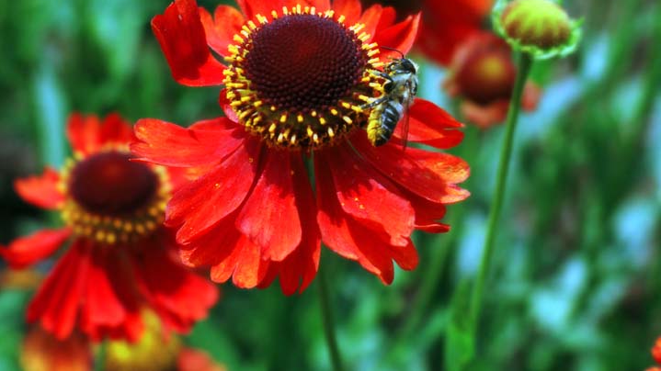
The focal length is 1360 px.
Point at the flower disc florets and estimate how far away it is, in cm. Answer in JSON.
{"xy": [300, 77], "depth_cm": 17.4}
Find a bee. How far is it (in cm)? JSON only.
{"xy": [393, 100], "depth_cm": 17.5}
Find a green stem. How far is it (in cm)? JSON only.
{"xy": [497, 191], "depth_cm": 17.9}
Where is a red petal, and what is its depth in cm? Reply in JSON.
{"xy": [310, 236], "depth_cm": 17.2}
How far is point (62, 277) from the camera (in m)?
0.212
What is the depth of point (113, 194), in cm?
21.4
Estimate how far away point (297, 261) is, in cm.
16.9
